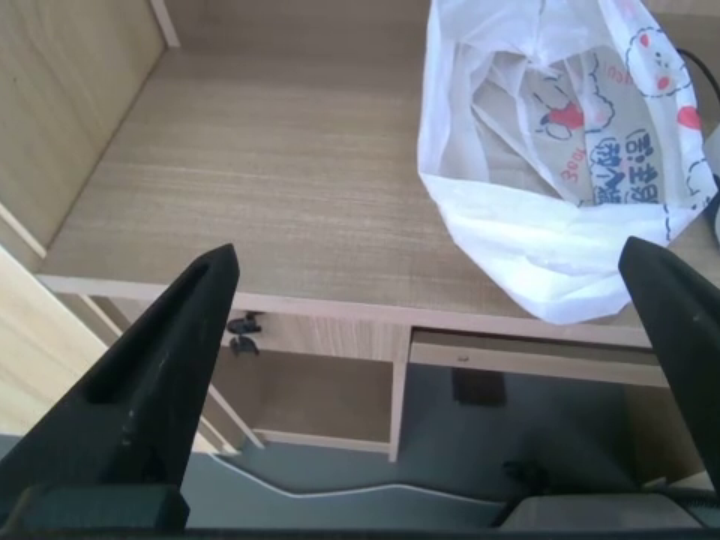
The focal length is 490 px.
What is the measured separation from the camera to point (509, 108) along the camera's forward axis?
0.527m

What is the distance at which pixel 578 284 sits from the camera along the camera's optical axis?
14.46 inches

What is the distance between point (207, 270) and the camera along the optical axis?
118 mm

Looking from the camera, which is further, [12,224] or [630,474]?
[630,474]

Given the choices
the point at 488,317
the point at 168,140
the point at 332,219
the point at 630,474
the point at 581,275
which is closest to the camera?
the point at 581,275

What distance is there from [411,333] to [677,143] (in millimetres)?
289

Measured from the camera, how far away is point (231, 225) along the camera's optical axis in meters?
0.450

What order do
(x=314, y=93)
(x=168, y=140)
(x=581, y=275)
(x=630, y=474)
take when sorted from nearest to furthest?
(x=581, y=275) < (x=168, y=140) < (x=314, y=93) < (x=630, y=474)

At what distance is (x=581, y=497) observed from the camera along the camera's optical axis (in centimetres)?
95.3

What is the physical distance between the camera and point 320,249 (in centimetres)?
43.3

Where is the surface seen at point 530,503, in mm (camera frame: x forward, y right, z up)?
(942, 333, -455)

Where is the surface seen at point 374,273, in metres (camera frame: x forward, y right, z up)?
(0.418, 0.013, -0.004)

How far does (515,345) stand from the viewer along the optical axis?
482mm

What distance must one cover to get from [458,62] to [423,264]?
233mm

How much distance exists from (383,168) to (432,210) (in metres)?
0.070

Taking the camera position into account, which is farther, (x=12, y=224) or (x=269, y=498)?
(x=269, y=498)

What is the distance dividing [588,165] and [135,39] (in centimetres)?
49.3

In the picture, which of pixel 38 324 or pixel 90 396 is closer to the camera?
pixel 90 396

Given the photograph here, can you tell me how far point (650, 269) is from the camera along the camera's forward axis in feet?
0.376

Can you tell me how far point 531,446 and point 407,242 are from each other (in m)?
0.777

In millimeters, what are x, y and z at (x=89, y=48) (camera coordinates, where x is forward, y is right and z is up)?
(476, -253, 207)

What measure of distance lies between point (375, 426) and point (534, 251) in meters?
0.665

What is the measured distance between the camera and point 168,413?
92mm
